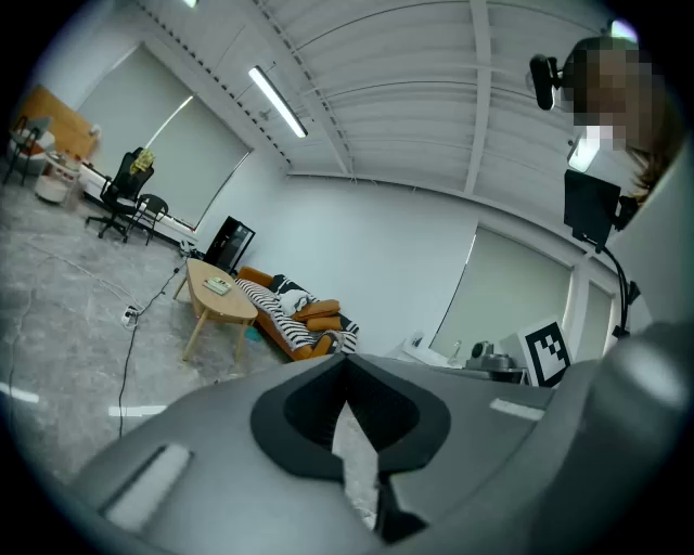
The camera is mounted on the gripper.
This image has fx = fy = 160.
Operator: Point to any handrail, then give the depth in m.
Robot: This photo doesn't show any handrail.
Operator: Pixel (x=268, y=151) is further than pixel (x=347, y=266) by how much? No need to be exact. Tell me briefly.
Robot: About 0.8m further away.
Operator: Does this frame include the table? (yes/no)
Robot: Yes.
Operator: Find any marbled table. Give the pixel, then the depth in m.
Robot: I don't see any marbled table in this image.
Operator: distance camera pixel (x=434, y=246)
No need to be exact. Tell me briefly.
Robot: Close to 1.8m.
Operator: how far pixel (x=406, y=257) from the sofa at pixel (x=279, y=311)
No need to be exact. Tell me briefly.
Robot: Around 1.6m, point to point.
